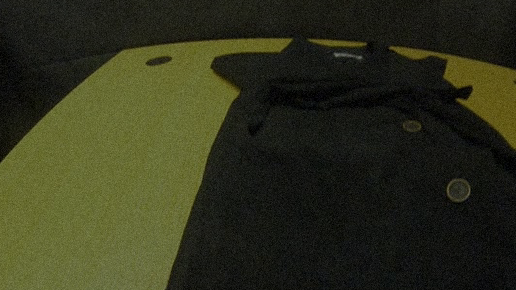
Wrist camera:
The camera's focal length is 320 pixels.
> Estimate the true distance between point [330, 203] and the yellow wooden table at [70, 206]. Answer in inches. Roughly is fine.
8
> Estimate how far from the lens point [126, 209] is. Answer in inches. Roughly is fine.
9
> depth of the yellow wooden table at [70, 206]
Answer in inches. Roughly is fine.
9
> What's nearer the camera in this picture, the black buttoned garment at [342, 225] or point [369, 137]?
black buttoned garment at [342, 225]
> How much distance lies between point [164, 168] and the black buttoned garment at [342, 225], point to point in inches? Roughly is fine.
6
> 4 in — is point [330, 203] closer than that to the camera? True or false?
false
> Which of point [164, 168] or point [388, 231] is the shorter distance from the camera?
point [388, 231]
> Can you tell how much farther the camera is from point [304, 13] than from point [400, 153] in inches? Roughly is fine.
16
